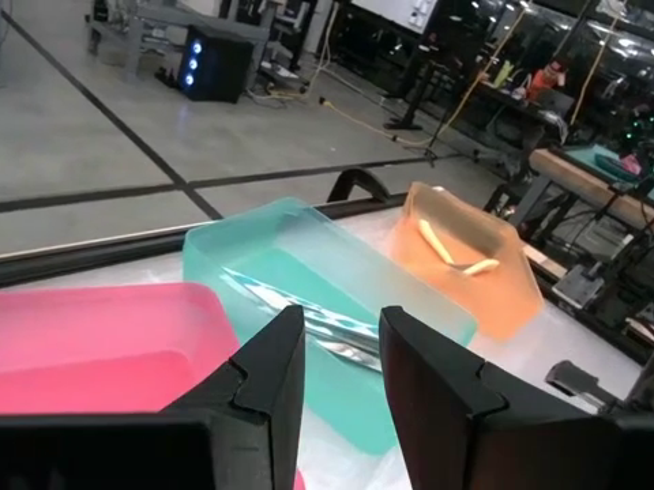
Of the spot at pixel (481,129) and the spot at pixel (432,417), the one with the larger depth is the spot at pixel (481,129).
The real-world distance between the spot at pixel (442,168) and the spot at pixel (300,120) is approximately 4.5 feet.
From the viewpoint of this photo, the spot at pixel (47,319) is 1.0 feet away.
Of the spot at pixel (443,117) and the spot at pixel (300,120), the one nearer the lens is the spot at pixel (300,120).
